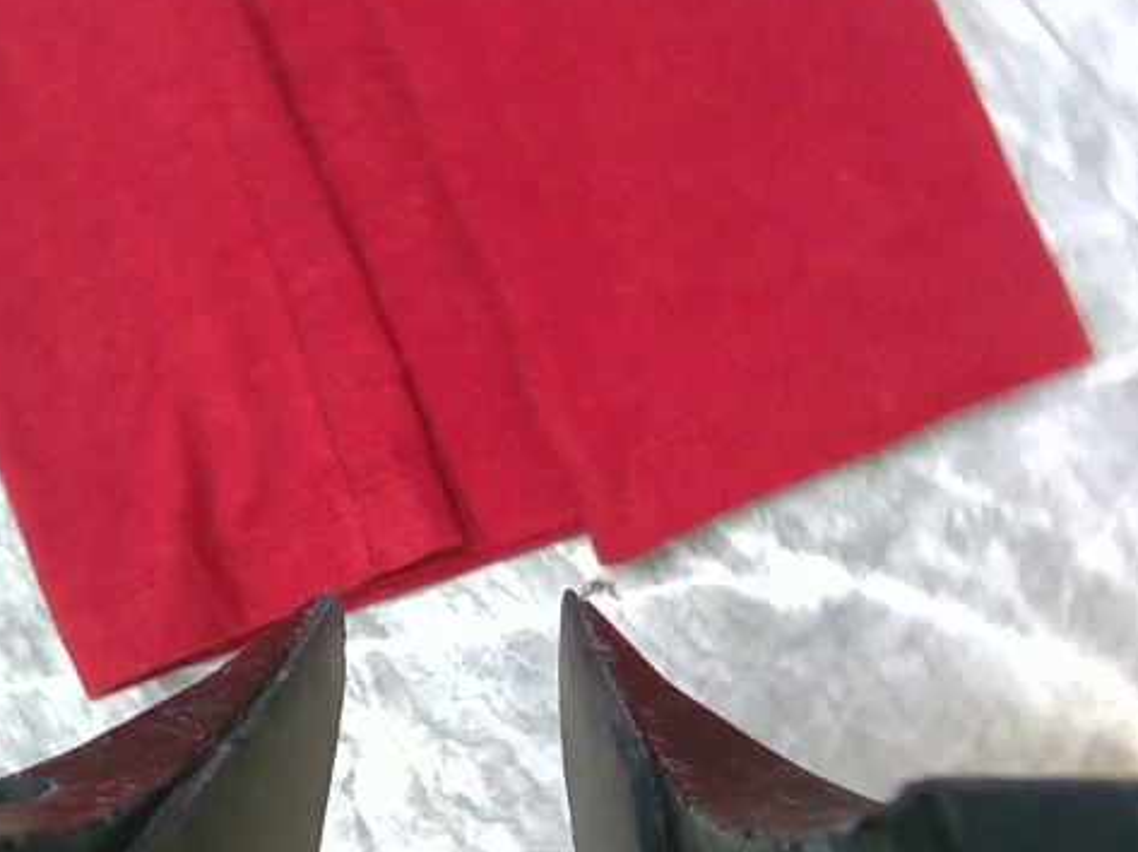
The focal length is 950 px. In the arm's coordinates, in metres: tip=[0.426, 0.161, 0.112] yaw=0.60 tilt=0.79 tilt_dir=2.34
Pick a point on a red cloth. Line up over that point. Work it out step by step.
Red cloth: pixel (369, 265)
Going straight down, the gripper lands at: (525, 537)
Offset right in the image: about -0.040 m
Offset up in the image: about 0.069 m
Image right, in the arm's axes = (cos(yaw), sin(yaw)) = (cos(0.60), sin(0.60)) = (0.825, 0.565)
Image up, in the arm's axes = (-sin(yaw), cos(yaw)) = (-0.565, 0.825)
Move = offset right * image right + offset up * image up = -0.040 * (0.825, 0.565) + 0.069 * (-0.565, 0.825) = (-0.072, 0.034) m
Target = tip + move = (0.426, 0.161) + (-0.072, 0.034) = (0.354, 0.195) m
Distance to move = sqrt((-0.072)^2 + 0.034^2) = 0.080 m
Already lined up (within 0.02 m)? 0.080 >= 0.02, so no
